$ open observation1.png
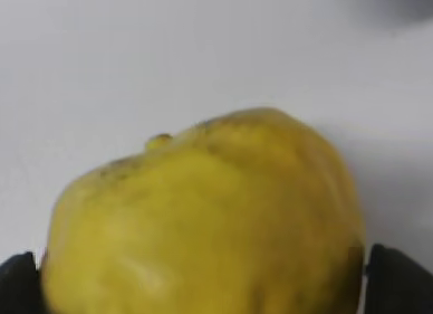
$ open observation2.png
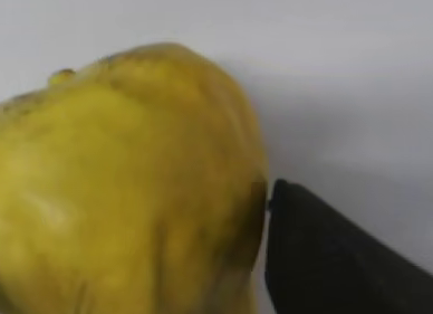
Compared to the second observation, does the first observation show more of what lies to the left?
yes

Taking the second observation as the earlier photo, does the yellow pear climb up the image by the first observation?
no

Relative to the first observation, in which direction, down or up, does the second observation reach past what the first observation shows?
down

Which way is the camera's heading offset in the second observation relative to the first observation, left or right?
right

